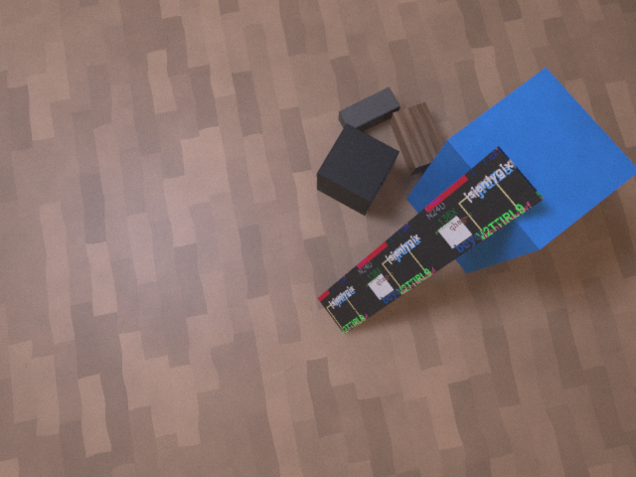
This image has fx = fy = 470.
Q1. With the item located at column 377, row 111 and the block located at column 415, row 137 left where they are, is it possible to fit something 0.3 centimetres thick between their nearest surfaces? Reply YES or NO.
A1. YES

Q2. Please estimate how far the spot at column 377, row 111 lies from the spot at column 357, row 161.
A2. 7.6 centimetres

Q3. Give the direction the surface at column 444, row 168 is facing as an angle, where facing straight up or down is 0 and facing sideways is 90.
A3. 90°

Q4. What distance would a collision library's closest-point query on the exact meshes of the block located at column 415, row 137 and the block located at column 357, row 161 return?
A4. 1.7 centimetres

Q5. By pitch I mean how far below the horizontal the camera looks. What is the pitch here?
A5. 80°

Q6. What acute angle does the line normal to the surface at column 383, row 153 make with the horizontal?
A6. 90°

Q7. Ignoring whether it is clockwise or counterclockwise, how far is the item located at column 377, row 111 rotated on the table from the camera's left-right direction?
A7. 27°

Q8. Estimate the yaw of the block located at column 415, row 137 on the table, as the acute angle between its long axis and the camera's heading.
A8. 18°

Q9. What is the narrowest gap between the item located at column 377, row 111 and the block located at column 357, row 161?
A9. 0.8 centimetres

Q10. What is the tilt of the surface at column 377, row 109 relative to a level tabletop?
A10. 1°

